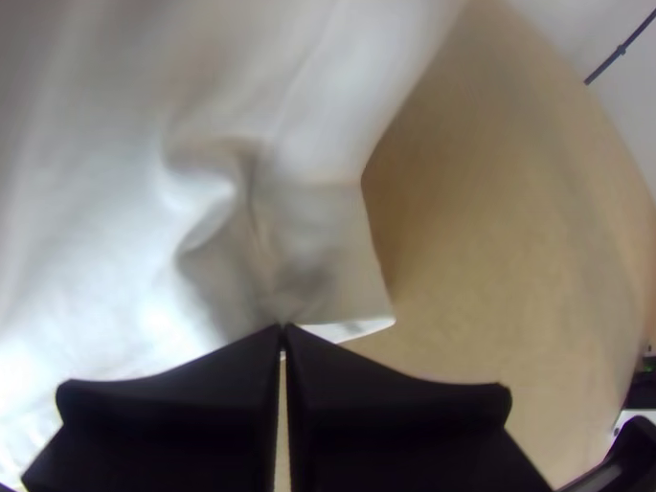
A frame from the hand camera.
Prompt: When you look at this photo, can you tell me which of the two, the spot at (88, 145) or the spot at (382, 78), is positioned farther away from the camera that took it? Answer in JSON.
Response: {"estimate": "spot at (382, 78)"}

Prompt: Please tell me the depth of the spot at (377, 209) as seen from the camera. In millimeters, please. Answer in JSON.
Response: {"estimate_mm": 160}

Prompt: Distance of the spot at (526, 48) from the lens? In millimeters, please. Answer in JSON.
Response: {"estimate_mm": 270}

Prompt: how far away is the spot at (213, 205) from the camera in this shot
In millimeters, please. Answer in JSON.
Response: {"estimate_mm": 143}

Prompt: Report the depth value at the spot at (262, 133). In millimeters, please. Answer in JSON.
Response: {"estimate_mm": 161}

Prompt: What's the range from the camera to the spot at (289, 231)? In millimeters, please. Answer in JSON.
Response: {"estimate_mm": 150}

